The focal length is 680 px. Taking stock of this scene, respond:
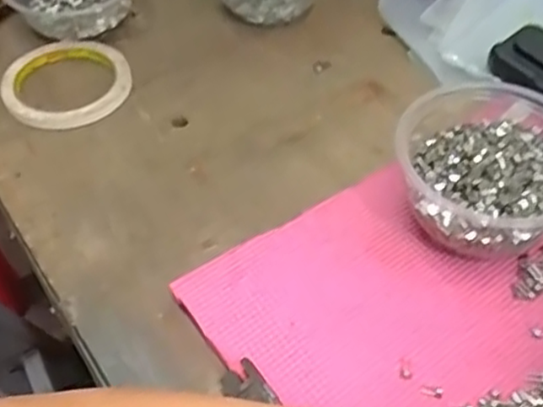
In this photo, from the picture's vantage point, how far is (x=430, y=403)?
1.159 feet

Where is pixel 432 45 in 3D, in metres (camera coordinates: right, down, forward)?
(0.132, -0.129, 0.555)

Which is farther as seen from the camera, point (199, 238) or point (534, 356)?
point (199, 238)

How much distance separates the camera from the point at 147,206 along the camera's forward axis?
0.46 meters

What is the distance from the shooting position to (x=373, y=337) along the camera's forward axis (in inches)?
14.96

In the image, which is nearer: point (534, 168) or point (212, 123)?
point (534, 168)

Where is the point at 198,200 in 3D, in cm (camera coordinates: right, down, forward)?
(-5.0, -0.2, 46.4)

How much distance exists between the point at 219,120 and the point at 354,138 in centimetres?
10.2

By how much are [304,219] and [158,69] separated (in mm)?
206

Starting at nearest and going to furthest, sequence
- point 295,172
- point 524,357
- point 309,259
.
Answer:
point 524,357, point 309,259, point 295,172

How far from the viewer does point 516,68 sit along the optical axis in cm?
49.9

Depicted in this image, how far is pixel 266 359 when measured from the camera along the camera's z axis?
37.3cm

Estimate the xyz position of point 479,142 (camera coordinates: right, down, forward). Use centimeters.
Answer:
(13.0, -3.8, 41.9)

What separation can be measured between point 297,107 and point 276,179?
0.248 ft

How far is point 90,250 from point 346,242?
0.17 meters

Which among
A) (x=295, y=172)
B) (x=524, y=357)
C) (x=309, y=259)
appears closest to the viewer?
(x=524, y=357)

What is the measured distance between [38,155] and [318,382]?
26.6 centimetres

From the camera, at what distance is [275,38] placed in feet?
1.92

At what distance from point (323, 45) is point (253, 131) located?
116 mm

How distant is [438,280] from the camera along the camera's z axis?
0.41 metres

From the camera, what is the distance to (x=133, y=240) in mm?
444

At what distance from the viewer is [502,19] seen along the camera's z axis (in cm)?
57.8

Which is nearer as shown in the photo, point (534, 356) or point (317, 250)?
point (534, 356)
